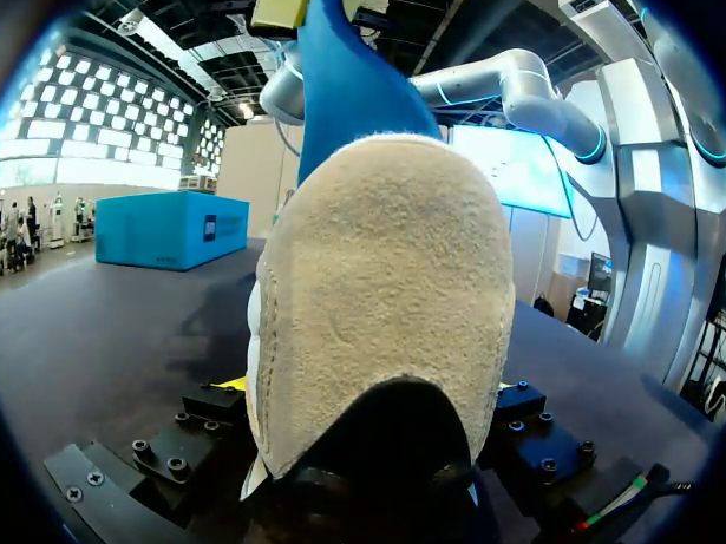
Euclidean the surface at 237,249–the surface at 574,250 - 312.5 cm
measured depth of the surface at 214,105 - 446.8 cm
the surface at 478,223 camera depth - 6.0 cm
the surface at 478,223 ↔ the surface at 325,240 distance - 4.0 cm
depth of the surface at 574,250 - 209.0 cm
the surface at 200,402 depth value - 6.6 cm
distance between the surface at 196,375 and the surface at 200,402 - 8.7 cm
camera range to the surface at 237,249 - 63.1 cm
